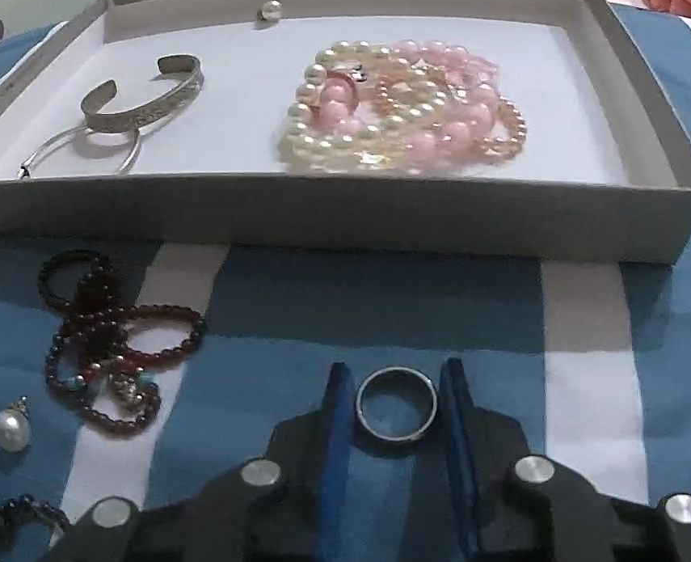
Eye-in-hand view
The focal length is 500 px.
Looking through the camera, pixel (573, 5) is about 9.2in away.
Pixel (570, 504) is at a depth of 2.6in.
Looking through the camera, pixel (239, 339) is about 5.7in away.
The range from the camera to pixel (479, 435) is 3.5in.
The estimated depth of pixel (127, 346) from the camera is 5.6in.
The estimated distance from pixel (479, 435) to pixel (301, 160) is 5.0in.
